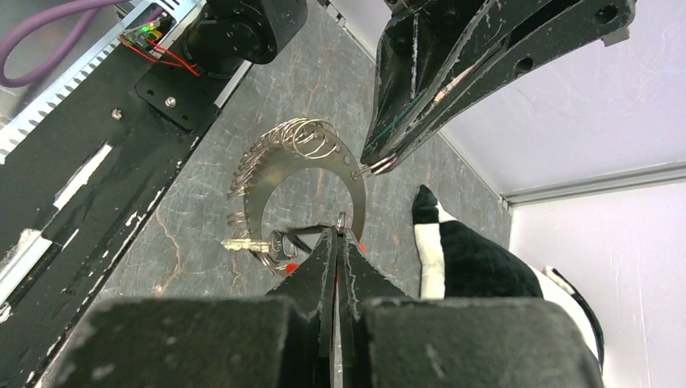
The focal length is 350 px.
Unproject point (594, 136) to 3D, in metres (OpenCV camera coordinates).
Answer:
(0.508, -0.118, 0.694)

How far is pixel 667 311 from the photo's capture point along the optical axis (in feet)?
1.967

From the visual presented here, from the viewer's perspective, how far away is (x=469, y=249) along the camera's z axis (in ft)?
1.822

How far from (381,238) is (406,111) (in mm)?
412

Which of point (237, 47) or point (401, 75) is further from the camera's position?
point (237, 47)

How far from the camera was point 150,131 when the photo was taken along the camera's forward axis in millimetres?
358

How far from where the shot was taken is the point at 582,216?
78.3 centimetres

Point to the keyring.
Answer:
(300, 162)

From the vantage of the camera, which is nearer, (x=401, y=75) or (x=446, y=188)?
(x=401, y=75)

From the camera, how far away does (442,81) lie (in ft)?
0.500

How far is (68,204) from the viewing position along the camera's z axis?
30.5 cm

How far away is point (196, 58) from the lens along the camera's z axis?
0.380m

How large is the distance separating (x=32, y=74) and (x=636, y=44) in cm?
77.1

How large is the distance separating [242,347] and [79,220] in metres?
0.357

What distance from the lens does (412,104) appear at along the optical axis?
0.160 m

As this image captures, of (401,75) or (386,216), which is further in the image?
(386,216)

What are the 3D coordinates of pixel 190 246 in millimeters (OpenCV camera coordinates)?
(-159, 55, 367)

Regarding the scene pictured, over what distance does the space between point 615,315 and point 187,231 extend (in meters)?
0.753
